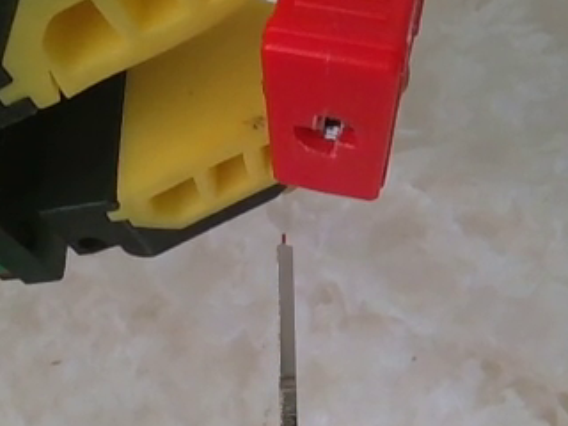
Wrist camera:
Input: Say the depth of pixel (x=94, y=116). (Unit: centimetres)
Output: 15
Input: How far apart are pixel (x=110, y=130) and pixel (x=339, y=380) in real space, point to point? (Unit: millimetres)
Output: 230
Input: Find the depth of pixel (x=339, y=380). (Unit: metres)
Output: 0.34
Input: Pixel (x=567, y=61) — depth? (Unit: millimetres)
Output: 381
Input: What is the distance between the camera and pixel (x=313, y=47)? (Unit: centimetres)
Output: 10
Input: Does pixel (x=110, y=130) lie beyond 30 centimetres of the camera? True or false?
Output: false
